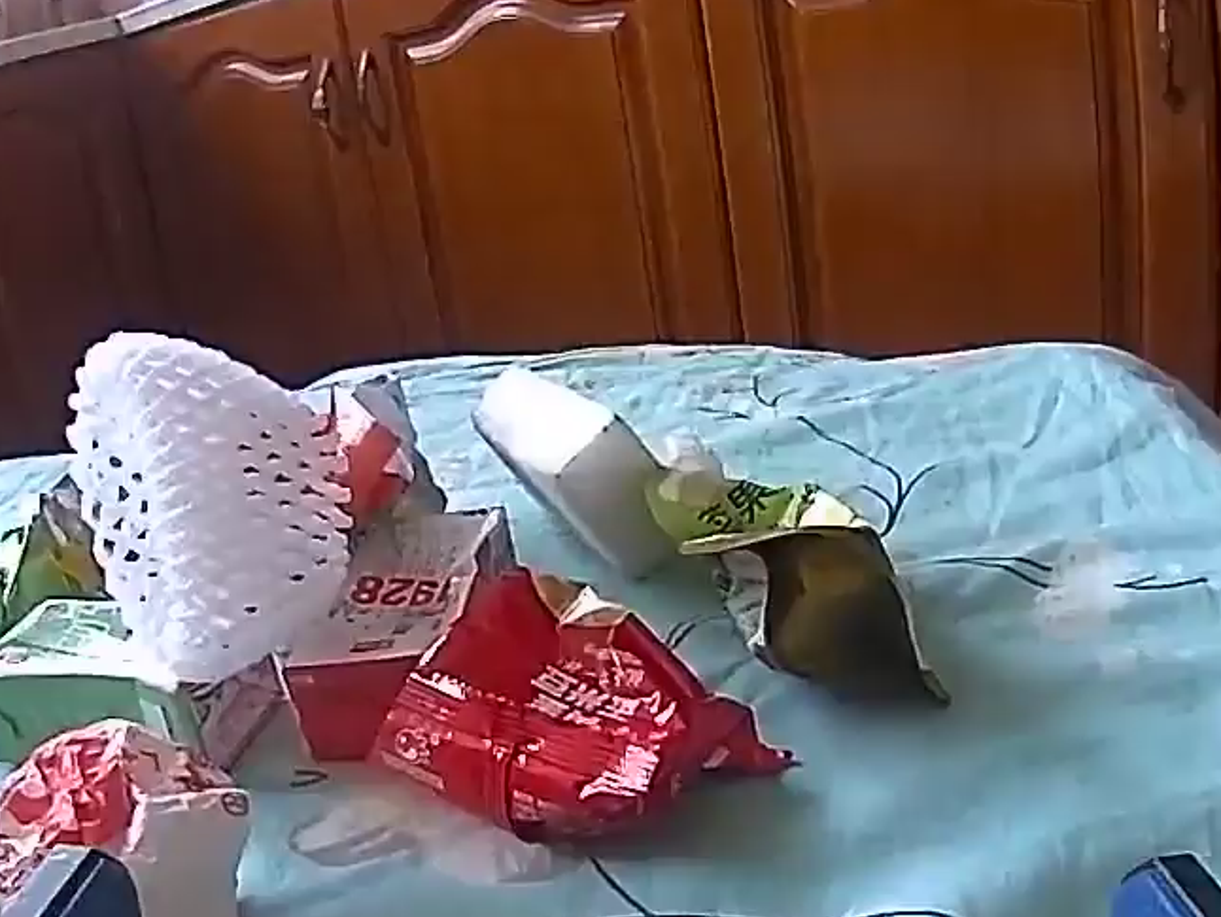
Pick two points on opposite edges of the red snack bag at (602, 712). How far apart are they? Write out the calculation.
Real span ≈ 5.6 cm
Edge pixels: (535, 839), (648, 627)
Apparent span = √((648 - 535)² + (839 - 627)²) = 240 px
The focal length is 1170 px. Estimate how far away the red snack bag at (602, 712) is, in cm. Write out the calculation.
Depth = focal length · real span / apparent span = 1170 · 5.6 / 240 = 27.3 cm
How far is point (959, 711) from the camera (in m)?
0.27
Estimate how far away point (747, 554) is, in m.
0.28
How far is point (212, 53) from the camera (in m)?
1.36
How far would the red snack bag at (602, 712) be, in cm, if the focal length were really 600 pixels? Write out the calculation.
Depth = focal length · real span / apparent span = 600 · 5.6 / 240 = 14.0 cm
